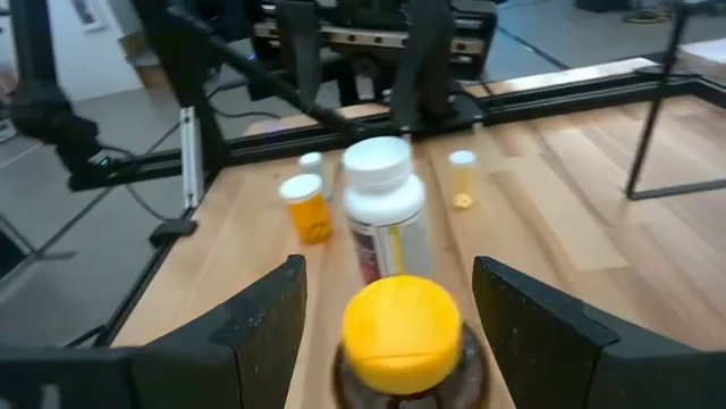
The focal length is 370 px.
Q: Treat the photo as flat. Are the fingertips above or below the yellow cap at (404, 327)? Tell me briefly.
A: In the photo, the fingertips are above the yellow cap at (404, 327).
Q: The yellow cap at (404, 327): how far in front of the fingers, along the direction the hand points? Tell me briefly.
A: About 0.8 inches, forward only.
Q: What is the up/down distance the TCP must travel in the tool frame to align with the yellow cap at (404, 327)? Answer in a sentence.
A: That's 1.5 inches down, gripper frame.
